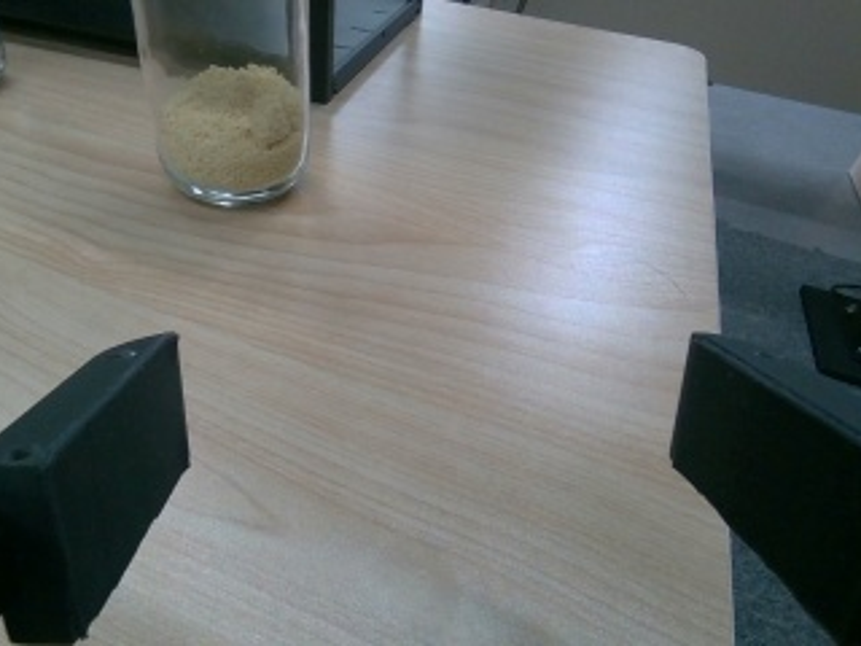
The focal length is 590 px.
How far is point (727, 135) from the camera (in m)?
1.956
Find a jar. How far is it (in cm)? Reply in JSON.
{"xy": [221, 47], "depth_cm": 19.0}
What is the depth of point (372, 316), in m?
0.192
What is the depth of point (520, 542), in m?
0.138
